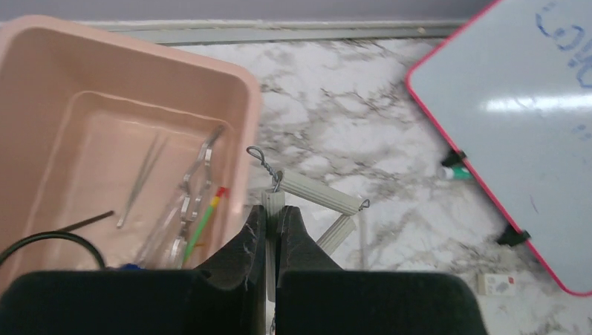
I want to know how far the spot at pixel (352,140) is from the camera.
Its depth is about 47.4 centimeters.

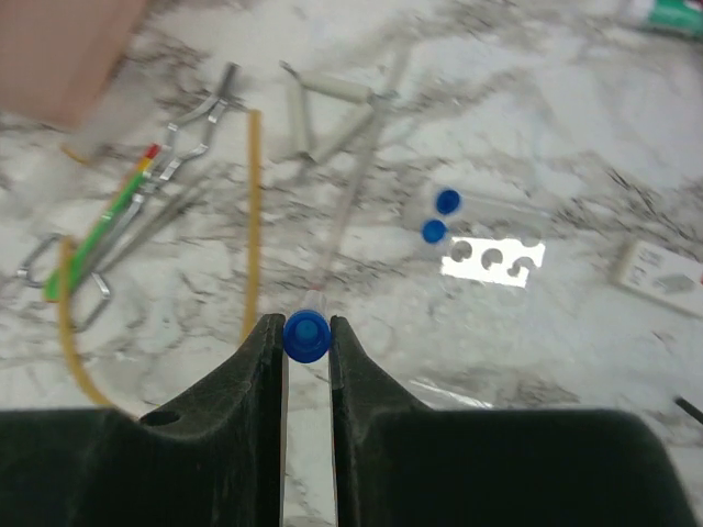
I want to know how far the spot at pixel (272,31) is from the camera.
Its depth is about 35.9 centimeters.

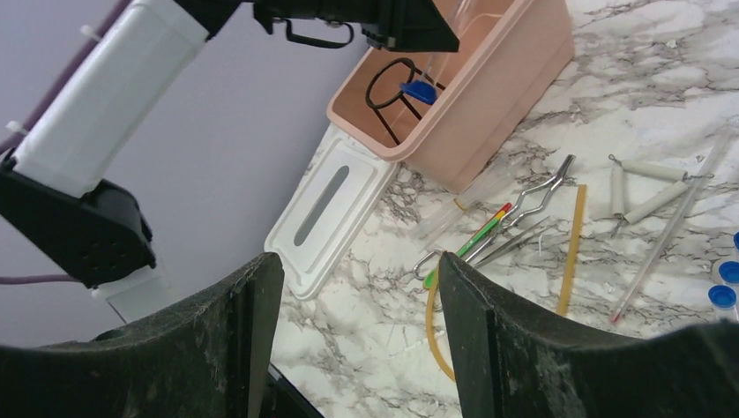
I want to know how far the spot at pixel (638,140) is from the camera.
Its depth is about 39.1 centimeters.

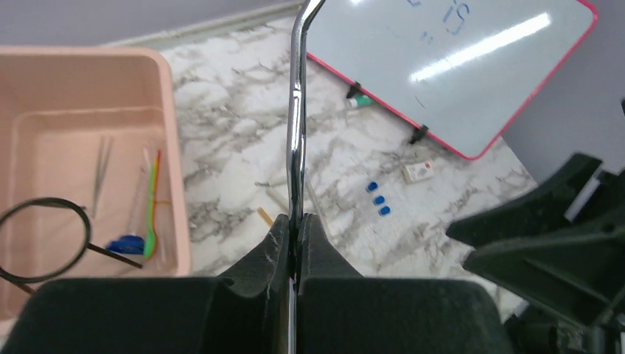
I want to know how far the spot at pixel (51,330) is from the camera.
Its depth is about 3.0 centimeters.

